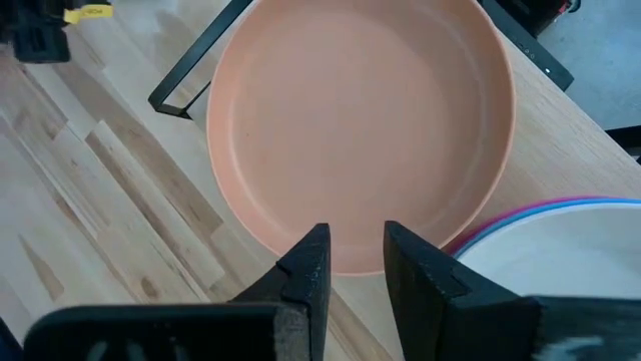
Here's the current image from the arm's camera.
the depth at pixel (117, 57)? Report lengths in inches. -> 17.5
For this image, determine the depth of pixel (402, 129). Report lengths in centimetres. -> 21.6
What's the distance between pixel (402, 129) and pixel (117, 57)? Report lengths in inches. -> 17.0
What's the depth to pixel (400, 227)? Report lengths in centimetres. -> 10.0
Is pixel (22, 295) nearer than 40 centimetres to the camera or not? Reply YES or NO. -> NO
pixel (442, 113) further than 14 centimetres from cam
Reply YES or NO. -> YES
